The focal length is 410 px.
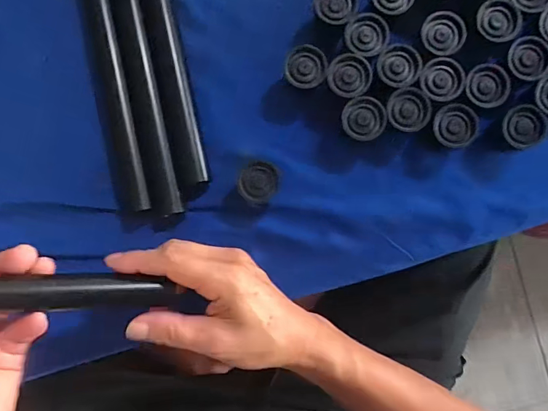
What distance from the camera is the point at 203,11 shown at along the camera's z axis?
1.201 ft

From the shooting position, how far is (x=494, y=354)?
3.328 ft

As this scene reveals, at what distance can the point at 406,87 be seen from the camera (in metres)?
0.324

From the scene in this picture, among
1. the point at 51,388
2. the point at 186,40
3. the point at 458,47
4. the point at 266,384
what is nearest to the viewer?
the point at 458,47

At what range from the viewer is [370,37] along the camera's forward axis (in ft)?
1.075

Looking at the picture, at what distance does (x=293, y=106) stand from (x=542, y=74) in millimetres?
196

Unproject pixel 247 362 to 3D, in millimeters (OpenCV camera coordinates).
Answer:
(-19, 112, 292)

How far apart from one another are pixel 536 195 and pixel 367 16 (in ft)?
0.655

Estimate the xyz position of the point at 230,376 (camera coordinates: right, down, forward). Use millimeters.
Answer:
(-46, 183, 438)

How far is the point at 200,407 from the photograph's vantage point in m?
0.444

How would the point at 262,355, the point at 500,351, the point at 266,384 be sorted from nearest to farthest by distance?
the point at 262,355
the point at 266,384
the point at 500,351

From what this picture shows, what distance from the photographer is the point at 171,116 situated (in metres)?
0.343

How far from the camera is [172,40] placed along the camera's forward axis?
1.129 feet

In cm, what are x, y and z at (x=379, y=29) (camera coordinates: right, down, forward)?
(8.4, -14.0, 32.7)

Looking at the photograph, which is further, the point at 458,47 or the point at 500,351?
the point at 500,351

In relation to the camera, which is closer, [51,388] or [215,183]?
[215,183]

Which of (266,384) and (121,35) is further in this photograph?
(266,384)

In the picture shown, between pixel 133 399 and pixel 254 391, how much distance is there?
151 millimetres

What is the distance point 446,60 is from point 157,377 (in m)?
0.437

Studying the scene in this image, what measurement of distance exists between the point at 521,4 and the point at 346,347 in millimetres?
301

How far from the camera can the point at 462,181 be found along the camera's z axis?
1.142ft

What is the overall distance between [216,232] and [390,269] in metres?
0.153

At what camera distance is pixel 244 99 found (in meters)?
0.362
